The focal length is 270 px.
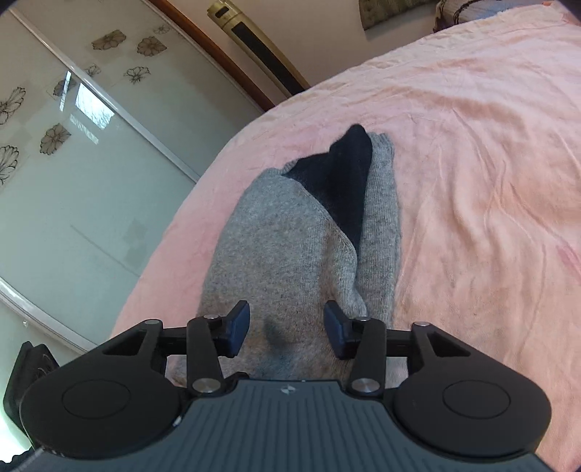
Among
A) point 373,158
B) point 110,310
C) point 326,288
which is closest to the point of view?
point 326,288

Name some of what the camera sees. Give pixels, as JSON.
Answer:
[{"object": "glass wardrobe door", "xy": [73, 163]}]

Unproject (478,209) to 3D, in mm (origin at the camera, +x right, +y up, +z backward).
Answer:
(127, 23, -147)

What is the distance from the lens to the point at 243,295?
19.0cm

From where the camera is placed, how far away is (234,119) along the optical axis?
123.3cm

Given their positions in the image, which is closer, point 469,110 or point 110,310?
point 469,110

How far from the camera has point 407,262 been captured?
0.532ft

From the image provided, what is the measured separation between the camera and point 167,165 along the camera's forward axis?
0.895m

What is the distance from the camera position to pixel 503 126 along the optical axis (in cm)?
15.9

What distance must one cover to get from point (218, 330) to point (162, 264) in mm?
468

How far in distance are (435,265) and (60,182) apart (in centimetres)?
92.4

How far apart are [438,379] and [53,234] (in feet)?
2.901

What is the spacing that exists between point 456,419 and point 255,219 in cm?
21.5

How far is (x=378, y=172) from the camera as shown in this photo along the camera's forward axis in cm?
20.0

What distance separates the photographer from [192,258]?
41.5 centimetres

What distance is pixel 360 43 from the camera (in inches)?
37.89

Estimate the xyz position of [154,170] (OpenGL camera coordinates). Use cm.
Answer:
(-47.0, 26.0, -85.4)

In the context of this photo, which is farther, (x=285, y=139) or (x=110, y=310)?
(x=110, y=310)
